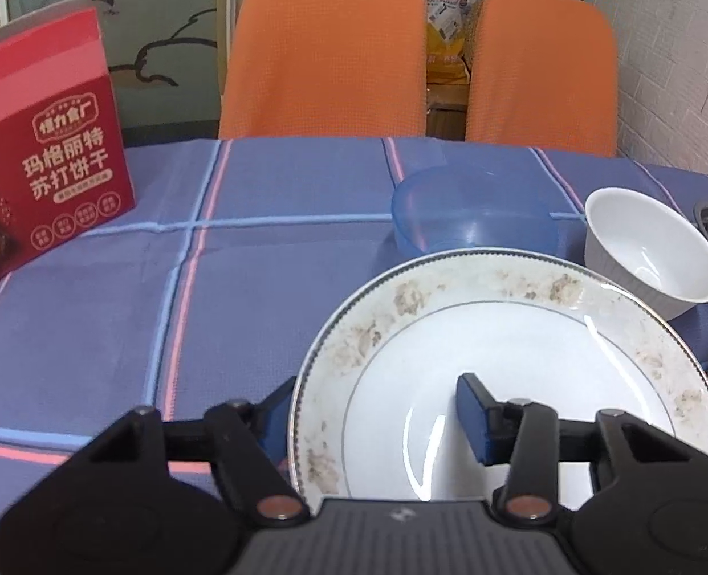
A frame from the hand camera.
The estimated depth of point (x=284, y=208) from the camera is 0.29m.
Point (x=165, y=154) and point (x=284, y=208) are 0.15m apart.
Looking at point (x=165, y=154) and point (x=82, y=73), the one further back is point (x=165, y=154).
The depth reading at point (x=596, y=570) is 0.04m.
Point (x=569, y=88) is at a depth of 0.74m.
